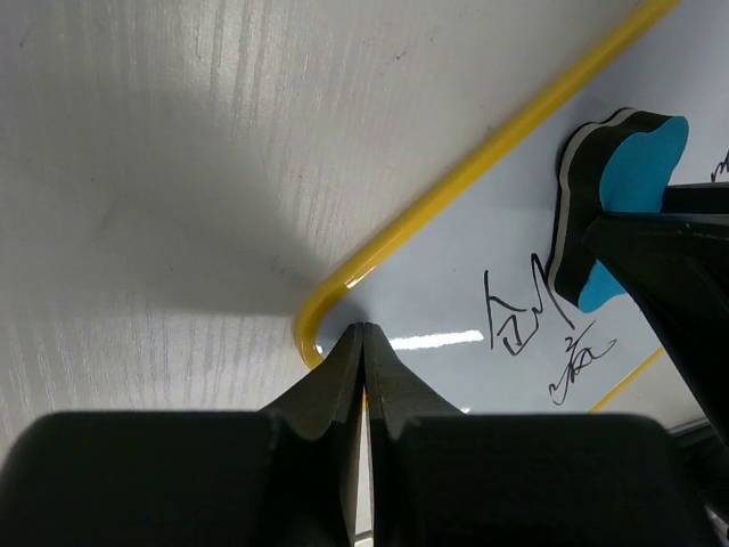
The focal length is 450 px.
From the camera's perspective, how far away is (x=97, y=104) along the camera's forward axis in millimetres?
92

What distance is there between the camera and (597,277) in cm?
16.7

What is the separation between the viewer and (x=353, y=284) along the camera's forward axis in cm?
14.4

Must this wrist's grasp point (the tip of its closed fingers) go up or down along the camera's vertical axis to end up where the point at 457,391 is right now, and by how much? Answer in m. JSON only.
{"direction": "down", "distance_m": 0.033}

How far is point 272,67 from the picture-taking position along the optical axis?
0.337 feet

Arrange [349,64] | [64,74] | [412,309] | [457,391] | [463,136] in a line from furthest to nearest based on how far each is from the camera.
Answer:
[457,391]
[412,309]
[463,136]
[349,64]
[64,74]

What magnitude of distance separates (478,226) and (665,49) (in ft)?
0.290

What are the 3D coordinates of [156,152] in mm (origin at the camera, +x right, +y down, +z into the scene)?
(-48, -29, 101)

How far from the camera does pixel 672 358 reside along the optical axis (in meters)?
0.137

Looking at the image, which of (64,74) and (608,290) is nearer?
(64,74)

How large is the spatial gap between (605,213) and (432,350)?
0.080 m

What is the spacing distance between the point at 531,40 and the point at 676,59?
6.8 cm

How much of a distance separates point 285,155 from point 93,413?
3.61 inches

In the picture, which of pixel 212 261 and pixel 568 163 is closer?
pixel 212 261

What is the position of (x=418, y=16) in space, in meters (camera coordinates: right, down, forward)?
(0.013, -0.066, 0.111)

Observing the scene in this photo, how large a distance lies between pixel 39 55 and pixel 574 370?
0.832 ft

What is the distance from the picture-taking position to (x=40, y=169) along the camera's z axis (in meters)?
0.093

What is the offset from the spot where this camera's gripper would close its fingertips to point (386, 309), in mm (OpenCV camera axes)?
(9, -7, 7)

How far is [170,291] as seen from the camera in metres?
0.119

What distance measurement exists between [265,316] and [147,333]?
0.108 feet

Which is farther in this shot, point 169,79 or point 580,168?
point 580,168

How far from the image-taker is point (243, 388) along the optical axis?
0.147m

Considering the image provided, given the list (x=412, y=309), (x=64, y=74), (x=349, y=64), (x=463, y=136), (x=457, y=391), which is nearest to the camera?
(x=64, y=74)

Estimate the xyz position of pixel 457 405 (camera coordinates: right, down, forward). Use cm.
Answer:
(4.2, 5.8, 20.7)

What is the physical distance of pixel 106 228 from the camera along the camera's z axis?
0.105m

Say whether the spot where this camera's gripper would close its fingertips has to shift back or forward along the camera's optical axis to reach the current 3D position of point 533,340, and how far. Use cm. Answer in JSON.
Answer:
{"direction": "forward", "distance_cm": 5.8}

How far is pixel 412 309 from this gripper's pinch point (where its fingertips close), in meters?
0.023
